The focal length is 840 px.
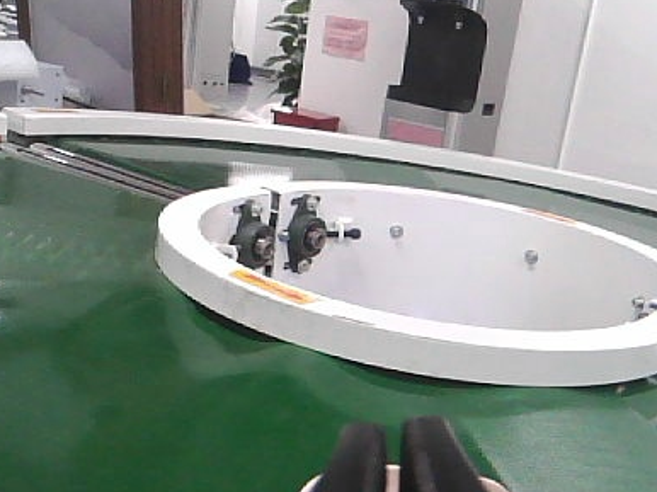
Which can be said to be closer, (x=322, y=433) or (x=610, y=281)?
(x=322, y=433)

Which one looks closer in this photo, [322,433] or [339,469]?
[339,469]

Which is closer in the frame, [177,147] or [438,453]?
[438,453]

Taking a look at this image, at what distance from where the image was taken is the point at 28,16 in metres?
2.212

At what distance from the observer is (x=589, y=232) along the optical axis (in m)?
1.098

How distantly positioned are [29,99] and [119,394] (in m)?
1.444

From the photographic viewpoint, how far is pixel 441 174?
1.647 m

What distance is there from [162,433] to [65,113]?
1.066 metres

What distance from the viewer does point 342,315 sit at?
2.114 feet

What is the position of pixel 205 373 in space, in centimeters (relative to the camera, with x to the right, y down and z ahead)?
(-8.8, 9.1, 60.5)

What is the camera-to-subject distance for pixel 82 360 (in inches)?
23.74

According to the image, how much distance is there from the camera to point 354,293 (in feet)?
3.866

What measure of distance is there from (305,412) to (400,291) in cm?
63.7

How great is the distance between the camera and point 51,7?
2127 millimetres

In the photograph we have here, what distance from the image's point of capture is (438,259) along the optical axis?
3.915 ft

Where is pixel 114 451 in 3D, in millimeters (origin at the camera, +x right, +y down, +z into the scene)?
(-121, 118, 489)

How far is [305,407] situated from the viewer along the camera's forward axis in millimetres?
571

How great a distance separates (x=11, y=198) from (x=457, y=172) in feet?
3.107

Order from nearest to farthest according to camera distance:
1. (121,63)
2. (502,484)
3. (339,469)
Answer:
(339,469) → (502,484) → (121,63)

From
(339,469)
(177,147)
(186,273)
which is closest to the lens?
(339,469)

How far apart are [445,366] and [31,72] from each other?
139.7 cm

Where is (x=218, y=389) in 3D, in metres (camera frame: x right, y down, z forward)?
(-0.075, 0.098, 0.583)

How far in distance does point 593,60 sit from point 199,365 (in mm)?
3359
